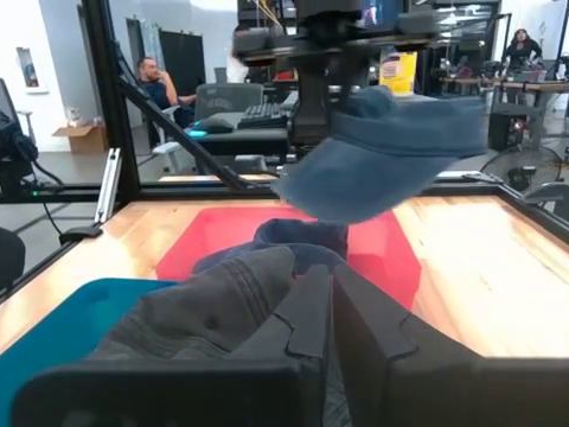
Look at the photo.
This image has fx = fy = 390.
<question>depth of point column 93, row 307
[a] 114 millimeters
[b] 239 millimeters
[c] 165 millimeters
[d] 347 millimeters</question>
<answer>[d]</answer>
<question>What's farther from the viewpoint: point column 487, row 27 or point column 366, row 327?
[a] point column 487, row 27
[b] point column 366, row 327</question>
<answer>[a]</answer>
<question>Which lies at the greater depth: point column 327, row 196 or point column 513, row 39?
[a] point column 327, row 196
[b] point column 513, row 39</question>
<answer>[b]</answer>
